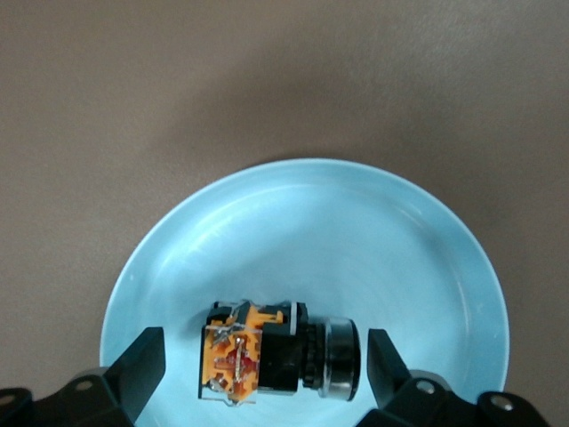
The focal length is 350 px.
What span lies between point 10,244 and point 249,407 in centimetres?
13.7

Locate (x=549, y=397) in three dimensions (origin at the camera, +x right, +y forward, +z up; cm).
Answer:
(14.5, 18.9, -9.9)

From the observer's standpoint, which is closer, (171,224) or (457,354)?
(171,224)

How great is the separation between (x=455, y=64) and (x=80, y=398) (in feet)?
0.637

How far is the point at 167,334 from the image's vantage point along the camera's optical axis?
159mm

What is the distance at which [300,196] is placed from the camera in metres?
0.150

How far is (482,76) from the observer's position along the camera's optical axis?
16.0 centimetres

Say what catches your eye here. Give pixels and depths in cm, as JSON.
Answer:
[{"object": "orange switch", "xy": [280, 351], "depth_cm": 13.9}, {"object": "blue plate", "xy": [356, 230], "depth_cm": 15.7}]

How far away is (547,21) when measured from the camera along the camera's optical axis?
15.9cm

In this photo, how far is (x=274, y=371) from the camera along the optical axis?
139 millimetres

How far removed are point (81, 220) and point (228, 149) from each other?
0.248ft

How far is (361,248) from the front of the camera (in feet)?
0.521

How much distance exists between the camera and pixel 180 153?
0.515 ft

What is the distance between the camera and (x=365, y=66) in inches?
6.15

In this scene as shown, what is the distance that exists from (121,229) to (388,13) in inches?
6.17

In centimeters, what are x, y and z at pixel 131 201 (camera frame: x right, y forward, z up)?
(-7.2, 15.9, 0.7)
